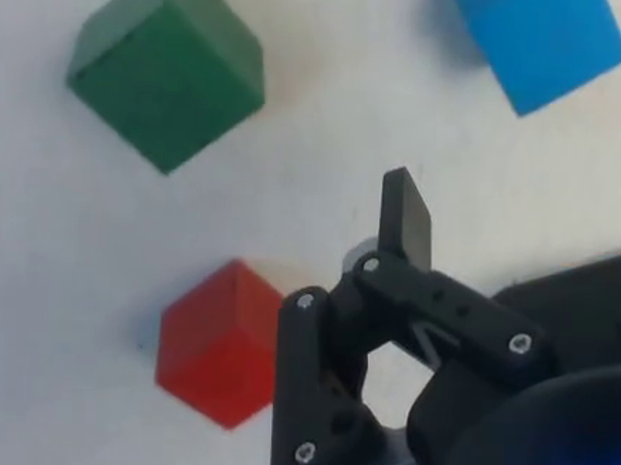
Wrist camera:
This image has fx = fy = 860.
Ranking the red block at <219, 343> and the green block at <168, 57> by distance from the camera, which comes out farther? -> the red block
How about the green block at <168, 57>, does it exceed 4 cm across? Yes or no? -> yes
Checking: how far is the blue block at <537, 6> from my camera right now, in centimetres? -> about 31.4 cm
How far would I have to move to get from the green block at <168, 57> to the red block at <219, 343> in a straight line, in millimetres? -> about 136 mm
